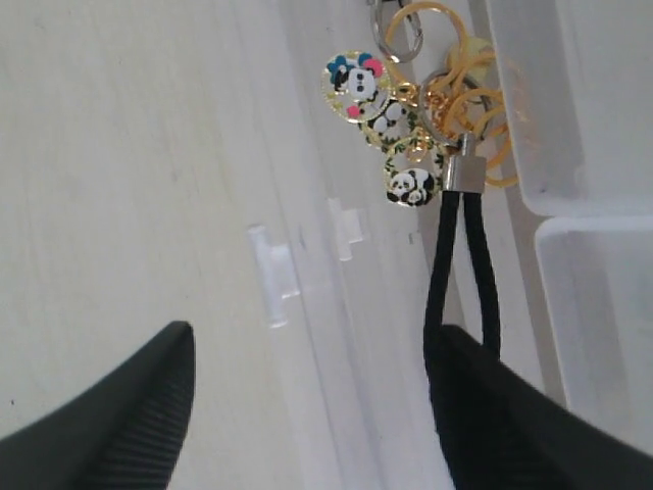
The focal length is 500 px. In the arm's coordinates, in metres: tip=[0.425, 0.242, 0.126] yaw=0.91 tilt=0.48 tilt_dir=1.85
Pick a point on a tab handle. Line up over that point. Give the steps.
Tab handle: pixel (269, 276)
Going straight down, the gripper lands at: (241, 295)
Error right in the picture ≈ 0.013 m
Error up in the picture ≈ 0.009 m
Picture right, in the arm's axes = (cos(yaw), sin(yaw)) = (cos(0.91), sin(0.91)) = (0.614, 0.790)
Picture up, in the arm's axes = (-sin(yaw), cos(yaw)) = (-0.790, 0.614)
Move = error right × picture right + error up × picture up = 0.013 × (0.614, 0.790) + 0.009 × (-0.790, 0.614) = (0.001, 0.016) m
Target = tip + move = (0.425, 0.242) + (0.001, 0.016) = (0.426, 0.258) m
Length of the move = √(0.001² + 0.016²) = 0.016 m
Lined up to begin with (within 0.02 m)? 0.016 < 0.02, so yes
